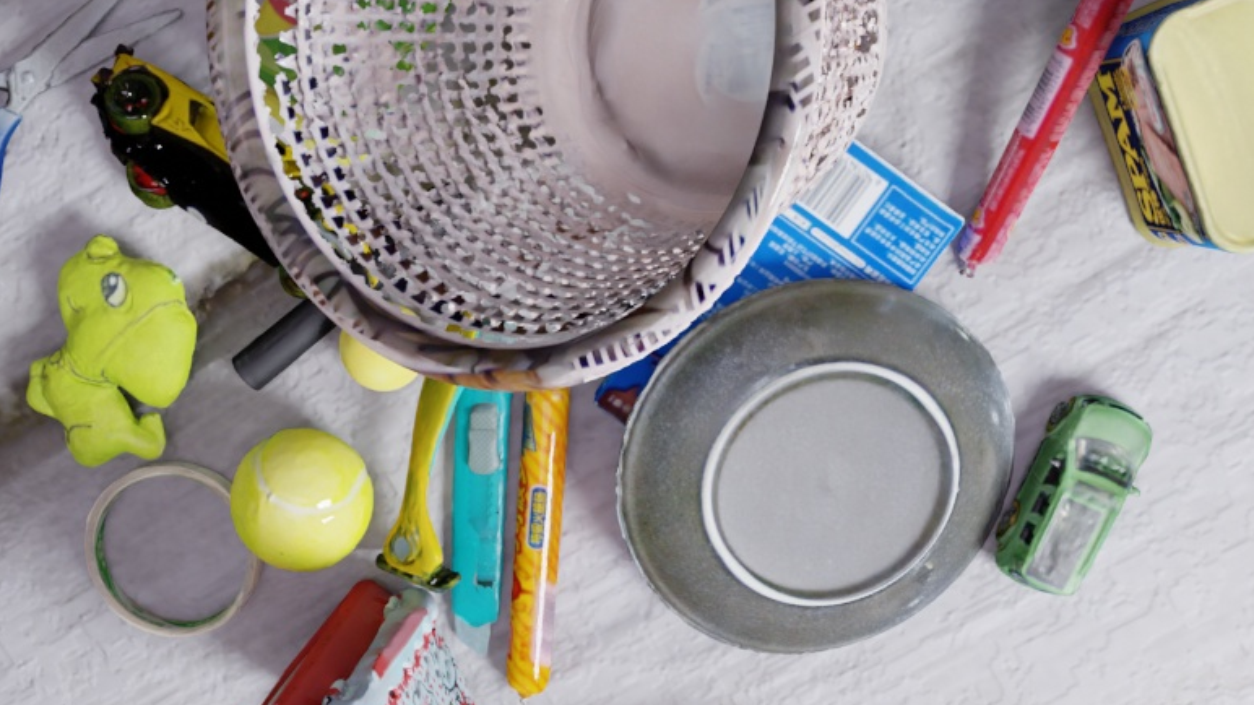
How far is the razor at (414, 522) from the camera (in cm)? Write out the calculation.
Edge pixels: (455, 385), (407, 580)
True span across the line of sight ≈ 9.1 cm
Apparent span = √((455 - 407)² + (580 - 385)²) = 201 px
Focal length ≈ 1490 px
Distance = focal length × true span / apparent span = 1490 × 9.1 / 201 = 67.5 cm
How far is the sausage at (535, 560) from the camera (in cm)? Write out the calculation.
Edge pixels: (547, 390), (525, 697)
True span across the line of sight ≈ 14.3 cm
Apparent span = √((547 - 525)² + (697 - 390)²) = 308 px
Distance = focal length × true span / apparent span = 1490 × 14.3 / 308 = 69.2 cm
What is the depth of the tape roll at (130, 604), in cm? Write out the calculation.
Edge pixels: (86, 562), (261, 562)
True span across the line of sight ≈ 8.5 cm
Apparent span = 261 - 86 = 175 px
Distance = focal length × true span / apparent span = 1490 × 8.5 / 175 = 72.4 cm
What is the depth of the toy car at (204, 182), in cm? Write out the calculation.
Edge pixels: (118, 46), (307, 297)
True span across the line of sight ≈ 13.6 cm
Apparent span = √((307 - 118)² + (297 - 46)²) = 314 px
Distance = focal length × true span / apparent span = 1490 × 13.6 / 314 = 64.5 cm
